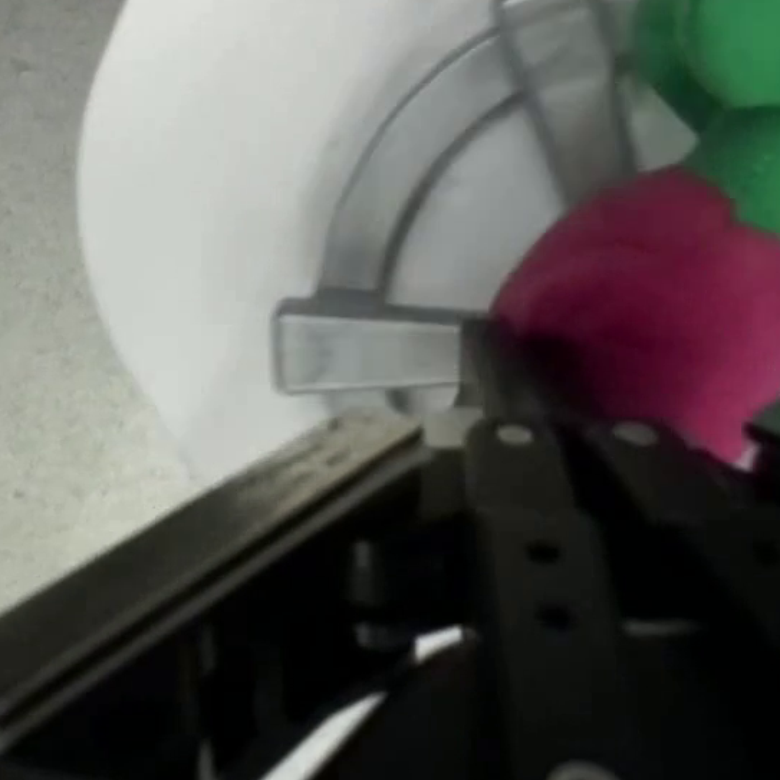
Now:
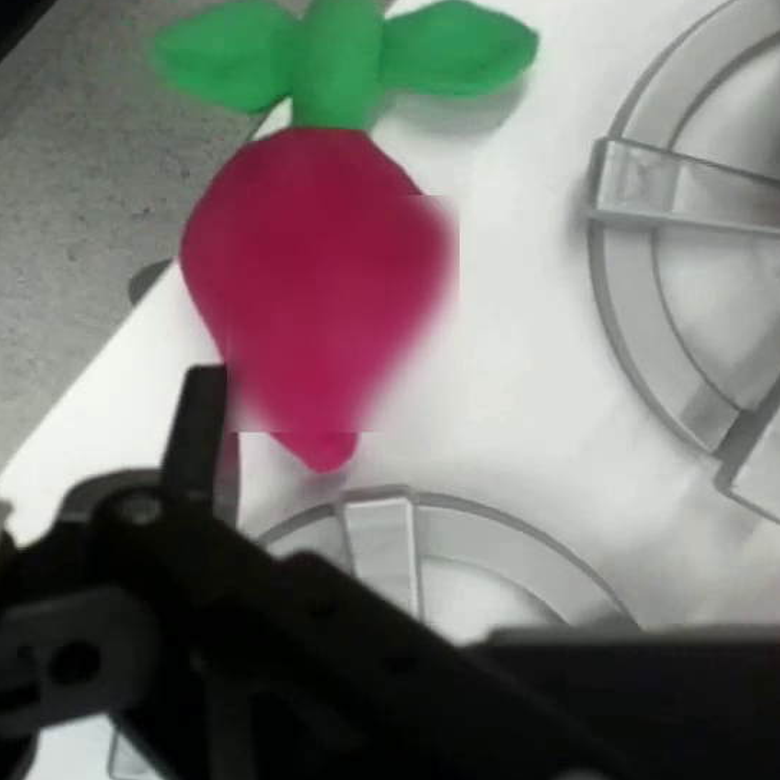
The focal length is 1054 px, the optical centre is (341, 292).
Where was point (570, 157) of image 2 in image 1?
out of view
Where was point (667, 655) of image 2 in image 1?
on the gripper
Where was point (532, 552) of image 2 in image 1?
out of view
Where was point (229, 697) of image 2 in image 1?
on the gripper
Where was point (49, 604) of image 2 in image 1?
on the gripper
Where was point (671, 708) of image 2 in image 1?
on the gripper
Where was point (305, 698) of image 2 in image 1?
on the gripper
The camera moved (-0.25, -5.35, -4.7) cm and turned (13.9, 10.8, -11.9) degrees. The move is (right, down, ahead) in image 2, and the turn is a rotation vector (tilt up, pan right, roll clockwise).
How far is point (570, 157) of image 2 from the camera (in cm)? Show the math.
Same point in image 1: out of view, so can't triangulate
Estimated depth ≈ 26.1 cm
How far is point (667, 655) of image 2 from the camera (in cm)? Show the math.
Same point in image 1: it moves with the camera, so can't triangulate
Estimated depth ≈ 9.6 cm
